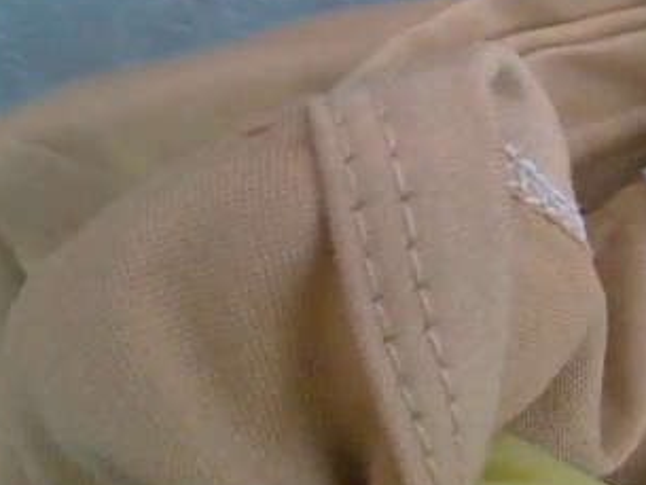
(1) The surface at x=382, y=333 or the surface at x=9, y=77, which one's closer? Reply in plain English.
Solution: Of the surface at x=9, y=77 and the surface at x=382, y=333, the shallower in depth is the surface at x=382, y=333.
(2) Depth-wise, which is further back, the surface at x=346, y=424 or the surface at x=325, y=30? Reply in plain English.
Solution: From the camera's viewpoint, the farther of the surface at x=346, y=424 and the surface at x=325, y=30 is the surface at x=325, y=30.
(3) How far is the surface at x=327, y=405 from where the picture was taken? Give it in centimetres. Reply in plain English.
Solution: Relative to the camera, the surface at x=327, y=405 sits at a depth of 6.3 centimeters.
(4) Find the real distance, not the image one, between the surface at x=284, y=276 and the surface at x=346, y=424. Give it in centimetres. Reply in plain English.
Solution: The actual distance between the surface at x=284, y=276 and the surface at x=346, y=424 is close to 1.2 centimeters.
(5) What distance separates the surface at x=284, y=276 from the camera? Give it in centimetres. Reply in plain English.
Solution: Looking through the camera, the surface at x=284, y=276 is about 6.2 centimeters away.
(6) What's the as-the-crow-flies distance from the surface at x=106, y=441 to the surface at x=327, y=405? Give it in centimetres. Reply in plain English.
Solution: The actual distance between the surface at x=106, y=441 and the surface at x=327, y=405 is close to 1.6 centimeters.
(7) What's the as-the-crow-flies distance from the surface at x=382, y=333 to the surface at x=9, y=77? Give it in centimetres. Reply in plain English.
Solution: The straight-line distance between the surface at x=382, y=333 and the surface at x=9, y=77 is 14.5 centimeters.
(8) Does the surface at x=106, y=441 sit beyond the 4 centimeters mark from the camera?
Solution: yes
